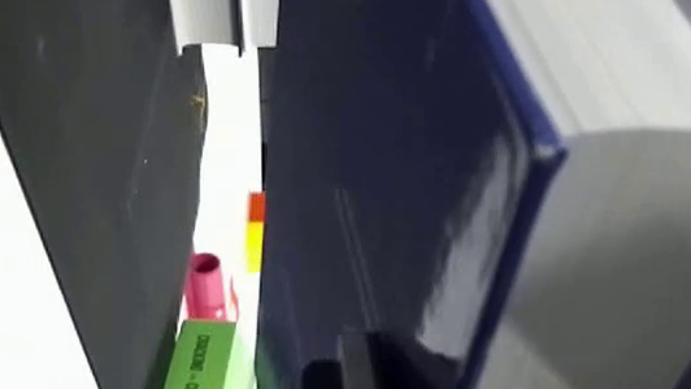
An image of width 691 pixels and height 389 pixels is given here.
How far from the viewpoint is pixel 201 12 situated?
63.0 centimetres

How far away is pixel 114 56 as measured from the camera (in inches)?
18.87

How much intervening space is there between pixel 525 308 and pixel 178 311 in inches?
22.63

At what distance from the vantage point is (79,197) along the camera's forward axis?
16.76 inches

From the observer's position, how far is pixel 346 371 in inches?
5.77

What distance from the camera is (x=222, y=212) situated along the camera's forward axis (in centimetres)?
85.6

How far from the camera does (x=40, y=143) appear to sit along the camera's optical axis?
0.38 m

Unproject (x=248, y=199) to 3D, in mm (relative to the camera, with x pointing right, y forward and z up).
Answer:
(-104, 1014, -7)

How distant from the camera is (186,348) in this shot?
24.78 inches

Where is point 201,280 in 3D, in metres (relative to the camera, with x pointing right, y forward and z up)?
(-0.108, 0.703, -0.065)

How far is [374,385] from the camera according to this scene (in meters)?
0.14

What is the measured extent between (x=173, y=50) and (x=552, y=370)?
543 mm
